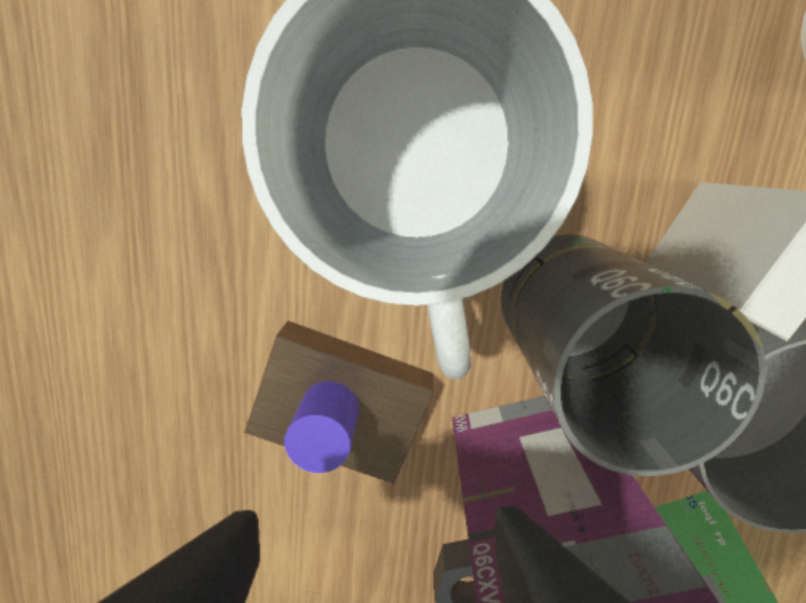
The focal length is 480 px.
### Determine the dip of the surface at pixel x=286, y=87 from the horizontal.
90 degrees

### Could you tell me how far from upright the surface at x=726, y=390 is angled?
0 degrees

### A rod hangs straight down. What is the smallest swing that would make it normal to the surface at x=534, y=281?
90 degrees

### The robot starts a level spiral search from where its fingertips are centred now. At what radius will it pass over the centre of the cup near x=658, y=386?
8.5 cm

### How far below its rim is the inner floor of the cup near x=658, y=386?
8.0 cm

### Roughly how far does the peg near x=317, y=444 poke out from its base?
2.8 cm

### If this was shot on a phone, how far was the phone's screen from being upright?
73 degrees

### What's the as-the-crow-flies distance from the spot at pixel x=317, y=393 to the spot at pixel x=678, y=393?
13.0 cm

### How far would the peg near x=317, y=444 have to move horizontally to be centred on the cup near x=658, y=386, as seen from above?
11.1 cm

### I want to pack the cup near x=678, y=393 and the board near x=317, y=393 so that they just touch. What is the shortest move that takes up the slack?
4.0 cm

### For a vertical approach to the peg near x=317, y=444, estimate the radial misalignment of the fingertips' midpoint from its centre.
2.7 cm

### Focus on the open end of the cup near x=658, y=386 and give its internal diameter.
5.2 cm

